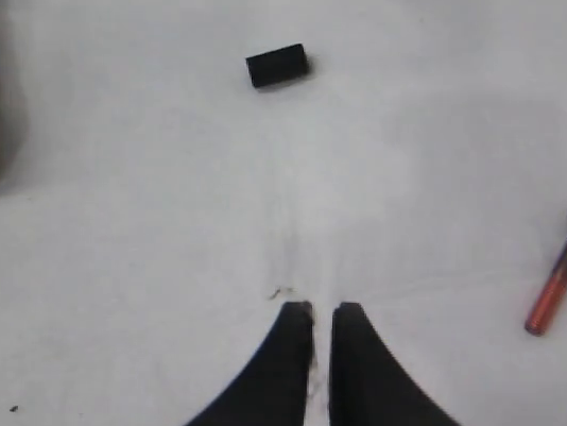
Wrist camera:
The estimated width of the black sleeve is 1.8 cm.
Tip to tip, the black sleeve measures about 3.5 cm.
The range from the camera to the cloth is 28.3 cm.
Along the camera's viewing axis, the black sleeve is 29.6 cm out.
